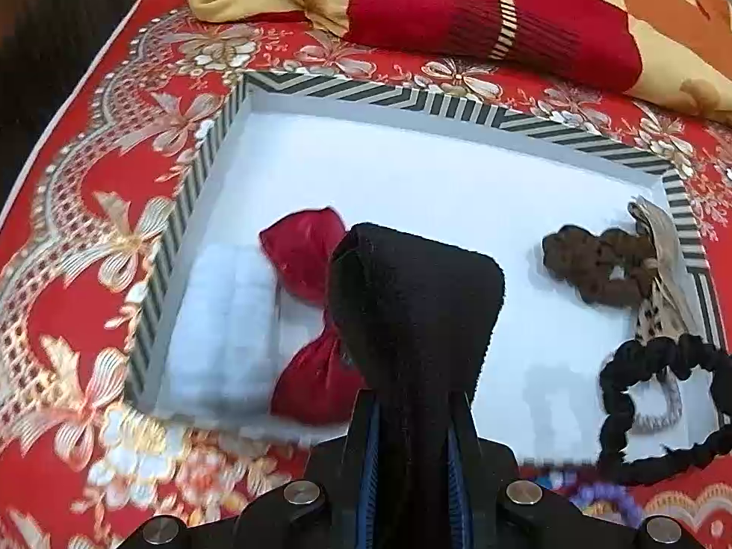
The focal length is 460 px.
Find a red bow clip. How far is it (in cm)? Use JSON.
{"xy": [316, 390], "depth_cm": 20.7}
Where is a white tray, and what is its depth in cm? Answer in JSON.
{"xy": [441, 167], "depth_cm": 30.3}
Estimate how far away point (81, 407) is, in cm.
19.7
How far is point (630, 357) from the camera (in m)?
0.153
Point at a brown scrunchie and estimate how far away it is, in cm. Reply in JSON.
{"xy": [577, 258], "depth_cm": 26.4}
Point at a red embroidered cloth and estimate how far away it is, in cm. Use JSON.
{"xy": [42, 467], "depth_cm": 17.7}
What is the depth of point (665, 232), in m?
0.279
